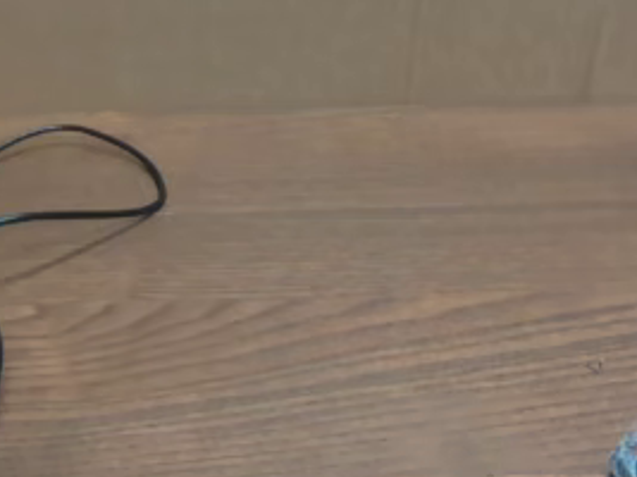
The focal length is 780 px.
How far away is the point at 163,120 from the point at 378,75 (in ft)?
0.565

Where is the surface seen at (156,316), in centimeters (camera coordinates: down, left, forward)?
(3.9, 8.3, 38.6)

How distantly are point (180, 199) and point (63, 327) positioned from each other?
0.455 ft

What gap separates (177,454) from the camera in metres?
0.312

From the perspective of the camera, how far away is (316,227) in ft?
1.531

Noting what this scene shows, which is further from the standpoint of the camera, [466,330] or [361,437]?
[466,330]

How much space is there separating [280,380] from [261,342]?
28 mm

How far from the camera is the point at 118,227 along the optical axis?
45.5cm

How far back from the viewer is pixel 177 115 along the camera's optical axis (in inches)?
23.44

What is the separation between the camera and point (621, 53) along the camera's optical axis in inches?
25.04

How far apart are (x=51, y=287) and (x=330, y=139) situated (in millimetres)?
246

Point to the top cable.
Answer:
[44, 218]

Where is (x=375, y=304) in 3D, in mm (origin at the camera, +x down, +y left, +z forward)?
(33, -28, 405)

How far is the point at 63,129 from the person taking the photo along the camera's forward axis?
22.02 inches

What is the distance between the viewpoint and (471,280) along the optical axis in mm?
429

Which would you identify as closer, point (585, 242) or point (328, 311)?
point (328, 311)

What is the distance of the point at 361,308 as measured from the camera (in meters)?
0.400

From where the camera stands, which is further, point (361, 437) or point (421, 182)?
point (421, 182)
